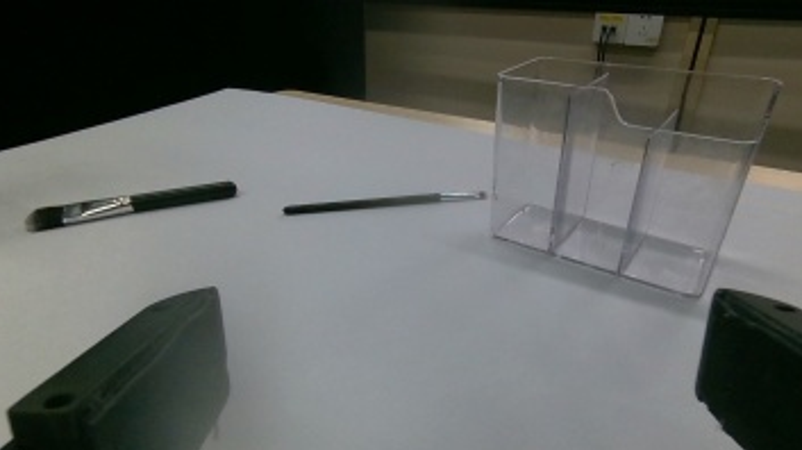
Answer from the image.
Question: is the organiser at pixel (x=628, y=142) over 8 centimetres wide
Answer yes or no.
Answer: Yes

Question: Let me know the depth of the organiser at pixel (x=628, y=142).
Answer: It's 9.4 inches away.

